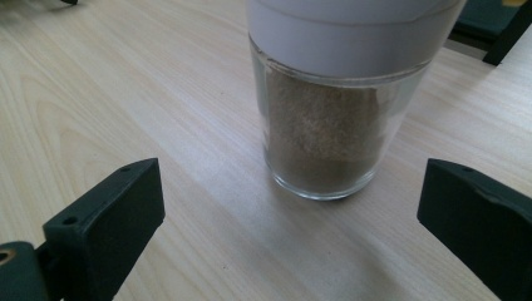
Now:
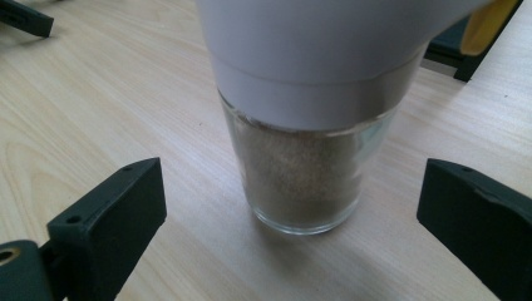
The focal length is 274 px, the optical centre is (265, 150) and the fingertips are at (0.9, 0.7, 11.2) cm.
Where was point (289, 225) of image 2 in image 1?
[306, 188]
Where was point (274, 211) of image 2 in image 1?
[293, 172]
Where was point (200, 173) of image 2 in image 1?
[219, 139]
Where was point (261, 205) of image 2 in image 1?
[281, 166]
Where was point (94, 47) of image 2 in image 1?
[120, 15]
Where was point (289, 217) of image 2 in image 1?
[308, 179]
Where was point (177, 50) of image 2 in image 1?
[201, 22]
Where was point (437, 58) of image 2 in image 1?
[466, 40]
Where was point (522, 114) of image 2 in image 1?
out of view
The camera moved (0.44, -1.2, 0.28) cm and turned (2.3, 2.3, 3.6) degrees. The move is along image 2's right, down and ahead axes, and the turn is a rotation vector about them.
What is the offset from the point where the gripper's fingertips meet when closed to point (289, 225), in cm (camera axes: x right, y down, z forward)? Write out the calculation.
In image 1: (306, 188)
Lens distortion: small
Without the rotation = (306, 188) rotated by (-2.3, -2.3, -3.6) degrees = (298, 197)
Shift in y = 197 - 225 = -28 px
Pixels from centre = 197 - 150 = 47 px
Depth = (focal length * move down - pixels from centre * move ahead) / shift = (274 * (-1.2) - 47 * 0.28) / (-28) = (-328.8 - 13.16) / (-28) = -341.96 / (-28) = 12.2 cm
Right of the camera = (x - centre x) * depth / focal length = (289 - 265) * 12.2 / 274 = 1.1 cm
Down from the camera = (y - centre y) * depth / focal length = (225 - 150) * 12.2 / 274 = 3.3 cm
Offset = (right, down, depth) - fingertips = (1.1, 3.3, 12.2) - (0.9, 0.7, 11.2) = (0.2, 2.6, 1.0) cm
Between the fingers? no
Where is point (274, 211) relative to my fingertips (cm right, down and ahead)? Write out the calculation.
In image 1: (293, 172)
Lens distortion: small
Without the rotation = (293, 172) rotated by (-2.3, -2.3, -3.6) degrees = (284, 182)
Shift in y = 182 - 211 = -29 px
Pixels from centre = 182 - 150 = 32 px
Depth = (focal length * move down - pixels from centre * move ahead) / shift = (274 * (-1.2) - 32 * 0.28) / (-29) = (-328.8 - 8.96) / (-29) = -337.76 / (-29) = 11.6 cm
Right of the camera = (x - centre x) * depth / focal length = (274 - 265) * 11.6 / 274 = 0.4 cm
Down from the camera = (y - centre y) * depth / focal length = (211 - 150) * 11.6 / 274 = 2.6 cm
Offset = (right, down, depth) - fingertips = (0.4, 2.6, 11.6) - (0.9, 0.7, 11.2) = (-0.5, 1.9, 0.4) cm
Between the fingers? no
